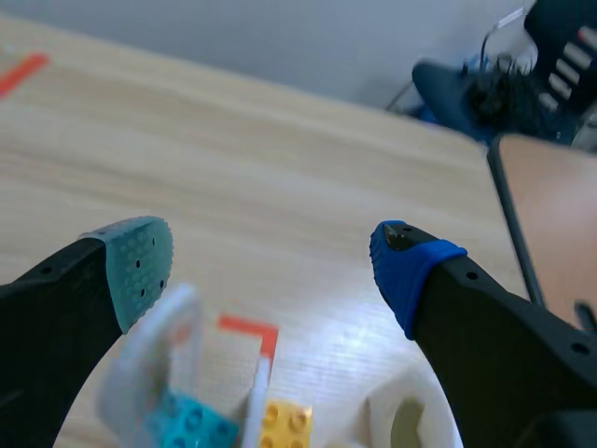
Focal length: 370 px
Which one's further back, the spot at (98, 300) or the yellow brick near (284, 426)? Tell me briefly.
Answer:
Looks like the yellow brick near (284, 426).
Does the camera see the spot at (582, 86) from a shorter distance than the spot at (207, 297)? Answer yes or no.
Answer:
No.
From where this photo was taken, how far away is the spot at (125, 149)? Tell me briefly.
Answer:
Estimated at 13.6 inches.
